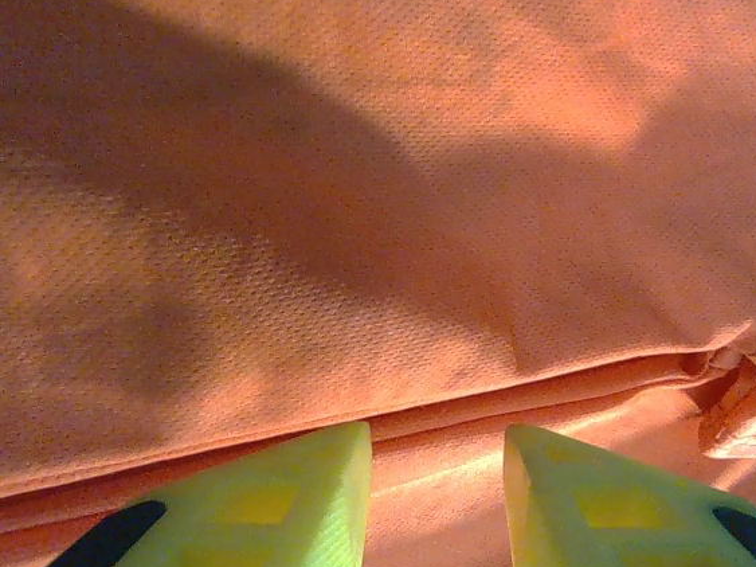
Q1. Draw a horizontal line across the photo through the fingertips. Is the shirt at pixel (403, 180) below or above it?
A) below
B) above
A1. B

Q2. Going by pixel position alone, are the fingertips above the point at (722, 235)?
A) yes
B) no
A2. B

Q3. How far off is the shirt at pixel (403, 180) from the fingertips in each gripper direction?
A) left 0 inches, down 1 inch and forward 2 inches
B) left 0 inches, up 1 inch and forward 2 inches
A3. B

